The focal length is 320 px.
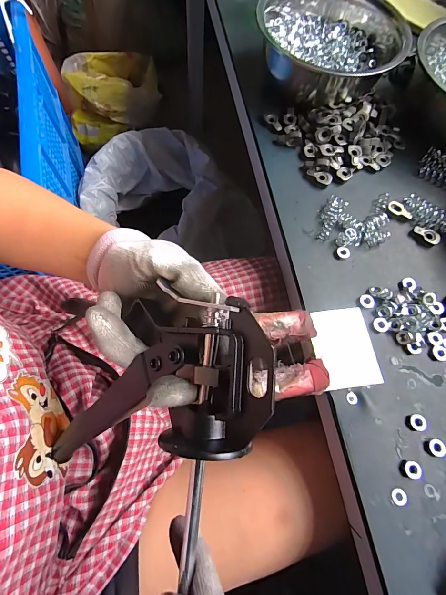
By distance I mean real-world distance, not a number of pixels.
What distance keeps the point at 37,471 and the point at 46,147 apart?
1.836 ft

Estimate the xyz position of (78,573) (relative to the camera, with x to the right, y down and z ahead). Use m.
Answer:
(-0.124, 0.235, 0.276)

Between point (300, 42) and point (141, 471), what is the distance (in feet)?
1.805

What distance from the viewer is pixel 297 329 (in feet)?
0.949

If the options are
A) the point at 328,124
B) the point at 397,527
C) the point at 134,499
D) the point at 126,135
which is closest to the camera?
the point at 397,527

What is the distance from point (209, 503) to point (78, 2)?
142.8 centimetres

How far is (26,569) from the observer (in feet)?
0.671

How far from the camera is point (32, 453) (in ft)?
0.712

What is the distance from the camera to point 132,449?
11.65 inches

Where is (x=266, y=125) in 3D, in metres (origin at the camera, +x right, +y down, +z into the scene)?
(0.055, -0.222, 0.407)

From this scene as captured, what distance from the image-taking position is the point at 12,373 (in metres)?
0.235

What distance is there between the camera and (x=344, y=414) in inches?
11.74

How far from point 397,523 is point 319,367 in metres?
0.138

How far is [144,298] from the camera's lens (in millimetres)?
210

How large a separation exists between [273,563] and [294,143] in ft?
1.484

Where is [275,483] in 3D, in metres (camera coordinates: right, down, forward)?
(0.051, 0.181, 0.322)

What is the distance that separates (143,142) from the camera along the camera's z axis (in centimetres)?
77.7

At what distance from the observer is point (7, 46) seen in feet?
2.142

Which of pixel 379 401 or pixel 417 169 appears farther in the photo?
pixel 417 169

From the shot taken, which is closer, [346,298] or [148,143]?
[346,298]

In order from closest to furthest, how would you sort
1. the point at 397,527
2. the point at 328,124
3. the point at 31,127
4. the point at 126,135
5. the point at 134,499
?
the point at 397,527 → the point at 134,499 → the point at 328,124 → the point at 31,127 → the point at 126,135

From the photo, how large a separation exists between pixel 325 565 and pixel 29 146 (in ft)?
3.418

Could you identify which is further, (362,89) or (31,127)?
(31,127)
